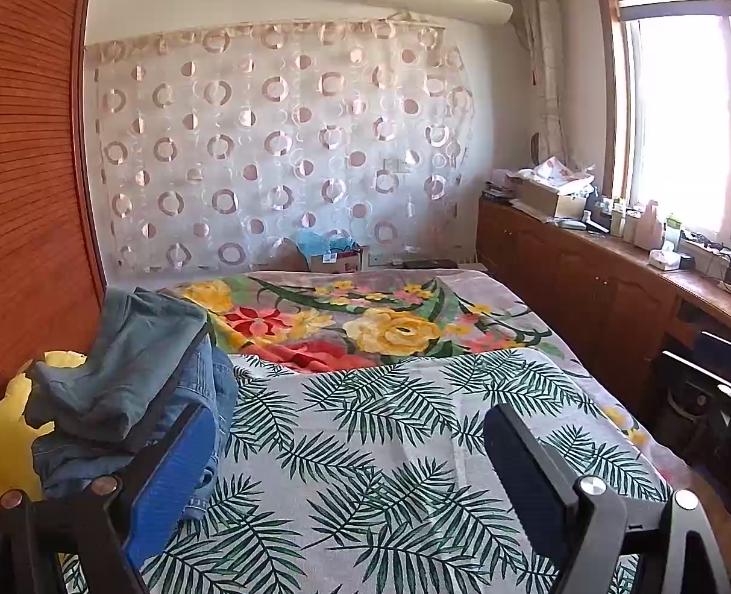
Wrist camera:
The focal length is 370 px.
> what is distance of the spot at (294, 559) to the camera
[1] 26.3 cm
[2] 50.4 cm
[1]
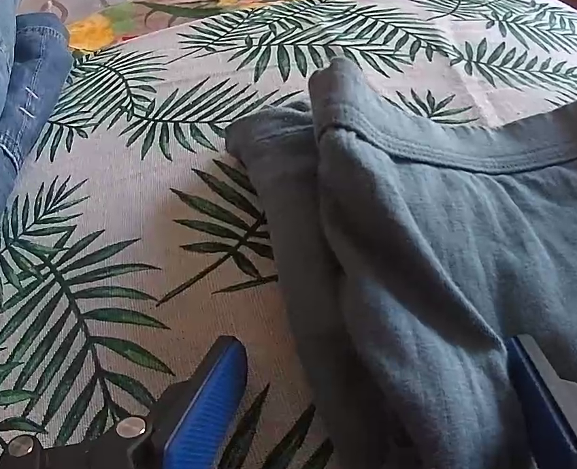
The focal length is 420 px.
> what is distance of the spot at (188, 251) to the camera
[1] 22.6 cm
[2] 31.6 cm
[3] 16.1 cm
[3]
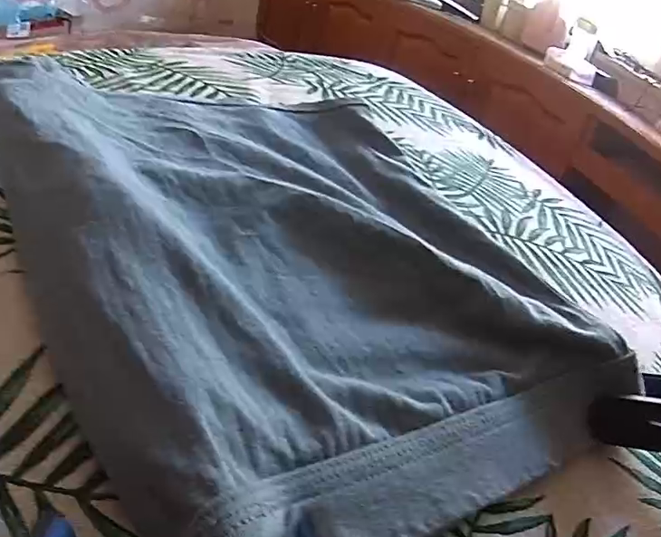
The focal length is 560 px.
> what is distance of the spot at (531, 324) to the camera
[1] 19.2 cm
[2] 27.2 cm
[1]
